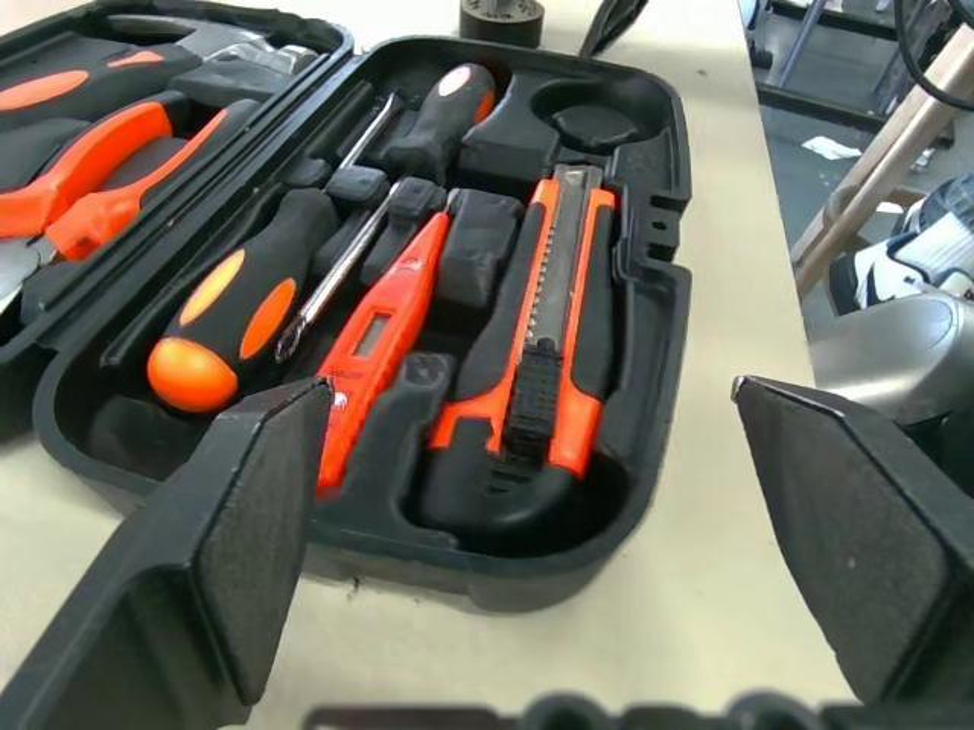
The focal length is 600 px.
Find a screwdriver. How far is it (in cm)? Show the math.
Pixel: (370, 349)
Edge pixels: (341, 333), (399, 363)
Size in the image = √((399 - 341)² + (363 - 333)²) = 65 px
True size ≈ 1.8 cm
Distance = focal length · true size / size in the image = 600 · 1.8 / 65 = 16.6 cm
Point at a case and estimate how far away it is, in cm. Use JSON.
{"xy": [76, 349], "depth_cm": 14.3}
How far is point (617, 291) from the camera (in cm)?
18.0
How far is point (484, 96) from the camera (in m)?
0.255
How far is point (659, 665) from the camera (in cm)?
14.8
